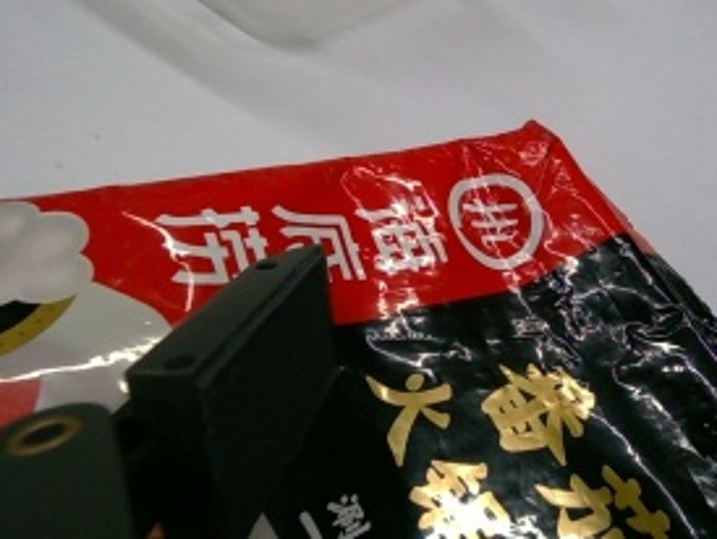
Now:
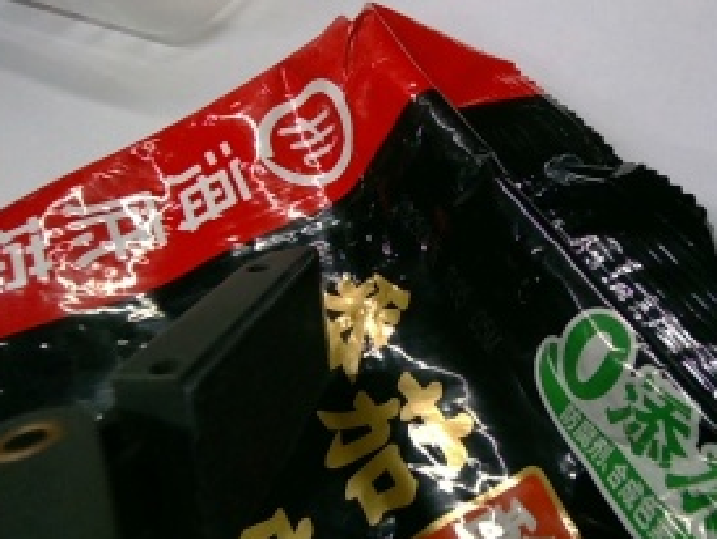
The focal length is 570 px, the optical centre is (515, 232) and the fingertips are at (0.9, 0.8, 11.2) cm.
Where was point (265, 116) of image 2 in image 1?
[453, 186]
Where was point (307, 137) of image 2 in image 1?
[486, 219]
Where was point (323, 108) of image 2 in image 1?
[509, 202]
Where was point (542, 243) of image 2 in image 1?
out of view
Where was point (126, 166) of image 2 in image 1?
[319, 183]
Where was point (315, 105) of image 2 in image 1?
[500, 196]
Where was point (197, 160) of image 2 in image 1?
[390, 204]
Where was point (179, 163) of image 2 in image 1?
[372, 200]
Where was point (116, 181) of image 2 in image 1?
[313, 196]
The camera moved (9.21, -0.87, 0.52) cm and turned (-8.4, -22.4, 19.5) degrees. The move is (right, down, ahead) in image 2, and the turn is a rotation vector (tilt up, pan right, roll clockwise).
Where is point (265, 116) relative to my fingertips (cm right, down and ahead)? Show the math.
Match in image 1: (453, 186)
Lens distortion: small
Corrected for the turn = (453, 186) rotated by (8.4, 22.4, -19.5) degrees = (650, 84)
Disparity in x = 650 - 265 = 385 px
Pixels from centre = 650 - 515 = 135 px
Depth = (focal length · move right - pixels from centre · move ahead) / disparity = (570 · 9.21 - 135 · 0.52) / 385 = (5249.7 - 70.2) / 385 = 5179.5 / 385 = 13.5 cm
Right of the camera = (x - centre x) · depth / focal length = (265 - 515) · 13.5 / 570 = -5.9 cm
Down from the camera = (y - centre y) · depth / focal length = (116 - 232) · 13.5 / 570 = -2.7 cm
Offset = (right, down, depth) - fingertips = (-5.9, -2.7, 13.5) - (0.9, 0.8, 11.2) = (-6.8, -3.5, 2.3) cm
Between the fingers? no
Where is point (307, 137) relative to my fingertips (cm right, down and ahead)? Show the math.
Match in image 1: (486, 219)
Lens distortion: small
Corrected for the turn = (486, 219) rotated by (8.4, 22.4, -19.5) degrees = (696, 103)
Disparity in x = 696 - 307 = 389 px
Pixels from centre = 696 - 515 = 181 px
Depth = (focal length · move right - pixels from centre · move ahead) / disparity = (570 · 9.21 - 181 · 0.52) / 389 = (5249.7 - 94.12) / 389 = 5155.58 / 389 = 13.3 cm
Right of the camera = (x - centre x) · depth / focal length = (307 - 515) · 13.3 / 570 = -4.9 cm
Down from the camera = (y - centre y) · depth / focal length = (137 - 232) · 13.3 / 570 = -2.2 cm
Offset = (right, down, depth) - fingertips = (-4.9, -2.2, 13.3) - (0.9, 0.8, 11.2) = (-5.8, -3.0, 2.1) cm
Between the fingers? no
